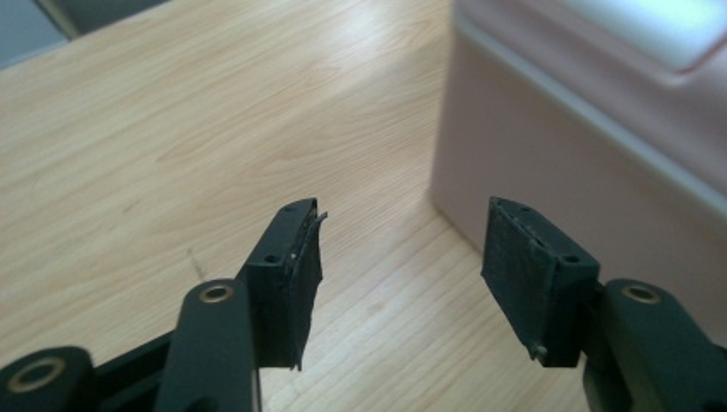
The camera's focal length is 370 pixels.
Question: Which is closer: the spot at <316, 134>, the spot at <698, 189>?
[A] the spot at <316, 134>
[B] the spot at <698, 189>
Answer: B

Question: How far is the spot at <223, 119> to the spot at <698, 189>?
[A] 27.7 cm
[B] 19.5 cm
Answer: A

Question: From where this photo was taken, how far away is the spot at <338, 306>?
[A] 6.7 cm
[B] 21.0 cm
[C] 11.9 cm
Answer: B

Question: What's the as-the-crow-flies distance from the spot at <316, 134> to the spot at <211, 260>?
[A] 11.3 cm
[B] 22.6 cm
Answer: A

